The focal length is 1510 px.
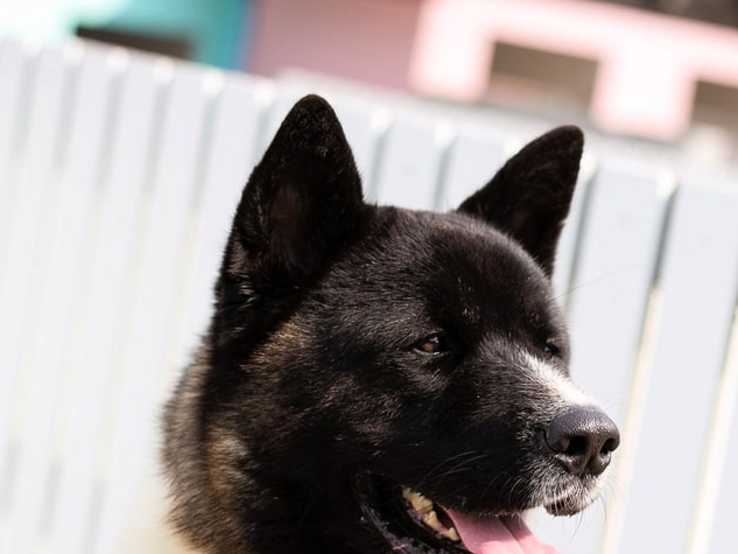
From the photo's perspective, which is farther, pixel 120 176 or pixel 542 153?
pixel 120 176

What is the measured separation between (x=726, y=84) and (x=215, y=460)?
55.9 feet

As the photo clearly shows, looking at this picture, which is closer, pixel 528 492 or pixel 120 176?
pixel 528 492

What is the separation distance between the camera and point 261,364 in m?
2.58

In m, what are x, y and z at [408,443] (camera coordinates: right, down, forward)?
(0.06, 0.27, 2.42)

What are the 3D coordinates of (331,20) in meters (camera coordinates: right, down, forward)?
(-0.37, -2.60, 15.78)

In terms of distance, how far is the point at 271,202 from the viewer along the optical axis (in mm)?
2542

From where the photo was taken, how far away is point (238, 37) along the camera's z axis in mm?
16438

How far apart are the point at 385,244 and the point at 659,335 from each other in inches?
27.0

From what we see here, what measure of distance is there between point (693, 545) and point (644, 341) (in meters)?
0.42

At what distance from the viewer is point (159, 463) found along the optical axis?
2757mm

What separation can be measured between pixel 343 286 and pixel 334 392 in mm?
189

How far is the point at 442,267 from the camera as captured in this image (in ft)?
8.34

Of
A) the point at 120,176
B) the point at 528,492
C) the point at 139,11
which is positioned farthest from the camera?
the point at 139,11

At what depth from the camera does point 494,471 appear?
2.36m

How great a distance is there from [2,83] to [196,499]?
2.07m

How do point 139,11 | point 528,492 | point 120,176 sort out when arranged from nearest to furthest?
point 528,492 < point 120,176 < point 139,11

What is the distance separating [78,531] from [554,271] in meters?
1.61

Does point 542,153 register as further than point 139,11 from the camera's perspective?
No

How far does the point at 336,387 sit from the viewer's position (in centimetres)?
249

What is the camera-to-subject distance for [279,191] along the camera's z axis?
2537 millimetres

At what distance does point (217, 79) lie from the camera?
12.3 feet

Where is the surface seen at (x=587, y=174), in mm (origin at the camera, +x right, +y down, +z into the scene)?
(442, -207, 3079)
